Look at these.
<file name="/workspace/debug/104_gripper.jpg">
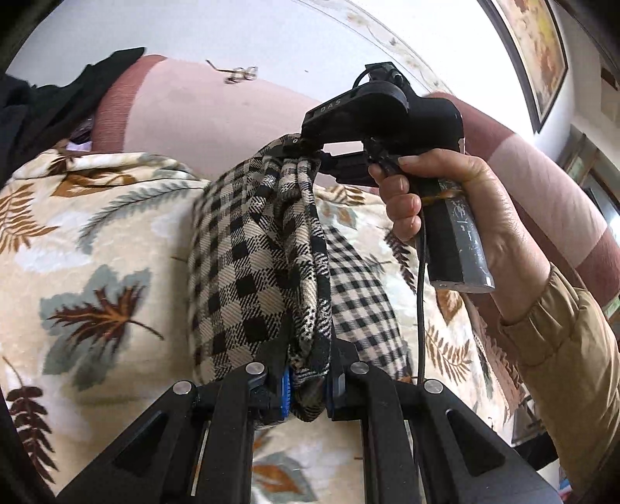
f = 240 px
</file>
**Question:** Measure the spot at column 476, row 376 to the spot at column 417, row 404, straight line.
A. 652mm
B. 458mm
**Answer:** B

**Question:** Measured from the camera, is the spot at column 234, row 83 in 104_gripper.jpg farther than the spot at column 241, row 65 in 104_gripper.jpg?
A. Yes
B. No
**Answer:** B

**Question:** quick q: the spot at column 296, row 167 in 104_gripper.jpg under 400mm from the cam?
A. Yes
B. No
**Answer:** A

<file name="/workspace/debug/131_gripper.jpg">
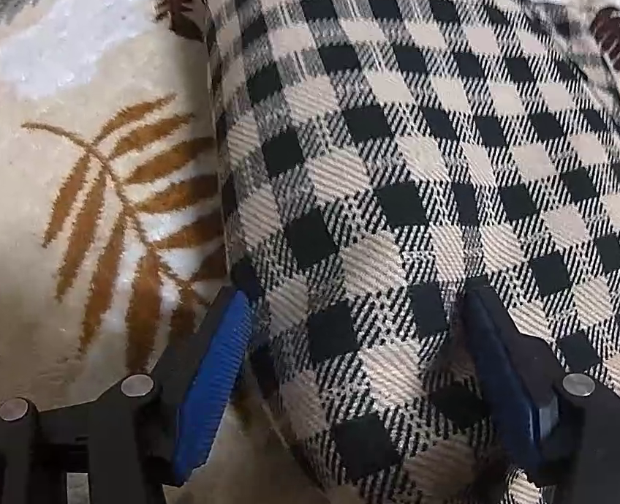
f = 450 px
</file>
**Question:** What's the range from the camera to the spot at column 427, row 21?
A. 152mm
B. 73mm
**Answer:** A

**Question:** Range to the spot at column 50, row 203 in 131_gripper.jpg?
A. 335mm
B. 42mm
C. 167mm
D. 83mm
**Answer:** C

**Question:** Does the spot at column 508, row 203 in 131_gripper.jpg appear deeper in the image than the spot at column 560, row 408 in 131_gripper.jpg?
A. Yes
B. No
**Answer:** A

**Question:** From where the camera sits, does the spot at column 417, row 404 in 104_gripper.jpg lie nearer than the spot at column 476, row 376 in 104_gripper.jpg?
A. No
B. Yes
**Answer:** B

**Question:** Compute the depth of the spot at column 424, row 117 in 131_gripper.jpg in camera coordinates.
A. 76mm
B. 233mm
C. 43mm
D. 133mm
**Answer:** D

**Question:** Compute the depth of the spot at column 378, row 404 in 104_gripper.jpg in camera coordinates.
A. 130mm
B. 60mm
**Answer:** B

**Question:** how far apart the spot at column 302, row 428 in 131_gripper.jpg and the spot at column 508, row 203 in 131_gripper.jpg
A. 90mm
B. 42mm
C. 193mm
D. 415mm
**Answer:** A

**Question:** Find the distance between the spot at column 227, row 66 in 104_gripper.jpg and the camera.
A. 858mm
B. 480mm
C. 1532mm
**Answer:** B

